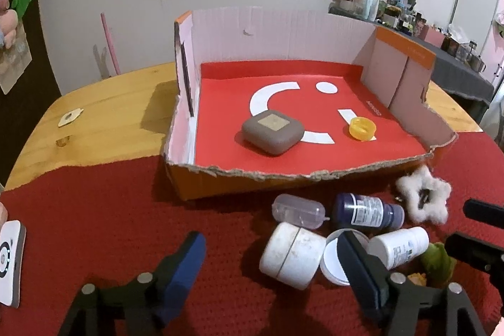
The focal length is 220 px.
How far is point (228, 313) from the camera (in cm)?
11.5
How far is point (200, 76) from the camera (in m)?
0.273
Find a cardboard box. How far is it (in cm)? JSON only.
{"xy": [299, 37], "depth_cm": 26.2}
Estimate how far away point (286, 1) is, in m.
0.956
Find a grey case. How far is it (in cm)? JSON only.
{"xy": [272, 131], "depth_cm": 18.4}
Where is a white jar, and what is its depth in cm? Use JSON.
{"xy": [292, 260], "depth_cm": 11.0}
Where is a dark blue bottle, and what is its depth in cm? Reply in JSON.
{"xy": [367, 213], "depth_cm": 14.1}
